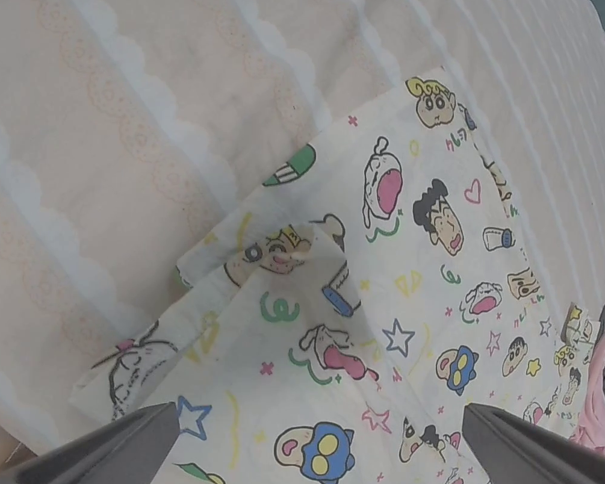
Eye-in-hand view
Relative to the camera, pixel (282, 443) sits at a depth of 16 centimeters.
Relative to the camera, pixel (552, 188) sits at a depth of 32 centimeters.
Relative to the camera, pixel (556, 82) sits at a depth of 35 centimeters.
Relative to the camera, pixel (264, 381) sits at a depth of 15 centimeters.
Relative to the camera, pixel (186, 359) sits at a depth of 13 centimeters.
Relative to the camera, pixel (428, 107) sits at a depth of 22 centimeters.
